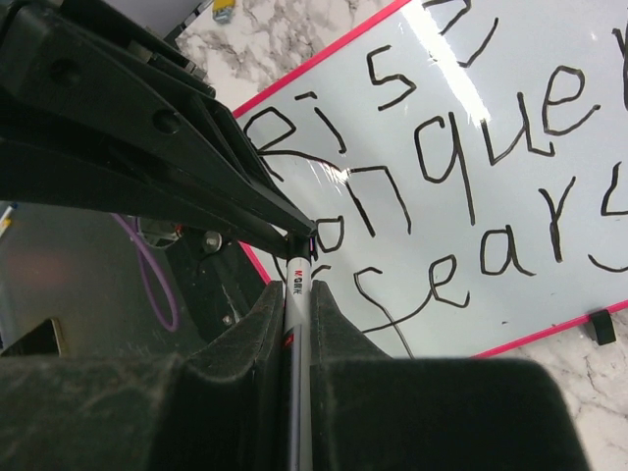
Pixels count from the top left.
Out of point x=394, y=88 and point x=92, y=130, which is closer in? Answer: point x=92, y=130
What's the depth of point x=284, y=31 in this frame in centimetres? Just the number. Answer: 49.6
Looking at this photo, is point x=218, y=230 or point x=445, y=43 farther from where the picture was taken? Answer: point x=445, y=43
